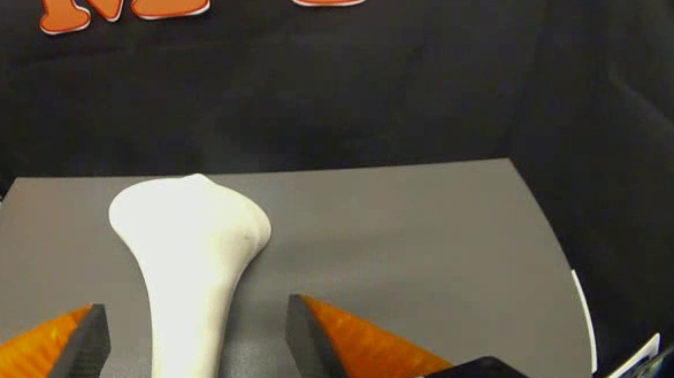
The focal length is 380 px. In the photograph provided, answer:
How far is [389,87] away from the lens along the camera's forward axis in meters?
0.937

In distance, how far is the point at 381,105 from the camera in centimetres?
97.4

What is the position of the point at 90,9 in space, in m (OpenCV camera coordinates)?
(-0.495, -0.450, 0.591)

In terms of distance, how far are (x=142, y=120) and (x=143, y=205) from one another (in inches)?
27.51

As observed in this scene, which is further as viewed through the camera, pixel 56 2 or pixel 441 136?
pixel 441 136

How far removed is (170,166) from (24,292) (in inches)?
33.08

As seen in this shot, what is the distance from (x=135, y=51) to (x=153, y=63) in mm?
56

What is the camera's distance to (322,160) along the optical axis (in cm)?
108.3

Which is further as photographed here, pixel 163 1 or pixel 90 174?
pixel 90 174

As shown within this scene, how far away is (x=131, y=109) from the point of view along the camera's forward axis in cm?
83.5

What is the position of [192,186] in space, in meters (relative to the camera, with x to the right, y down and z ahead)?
(-0.130, -0.002, 0.325)

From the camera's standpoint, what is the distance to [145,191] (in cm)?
30.9

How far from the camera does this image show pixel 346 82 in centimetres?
89.7

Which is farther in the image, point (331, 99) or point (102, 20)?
point (331, 99)

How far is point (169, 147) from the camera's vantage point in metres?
0.951

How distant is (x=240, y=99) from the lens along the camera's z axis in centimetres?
87.5

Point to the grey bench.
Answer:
(427, 248)

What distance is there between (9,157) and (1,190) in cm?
27.7
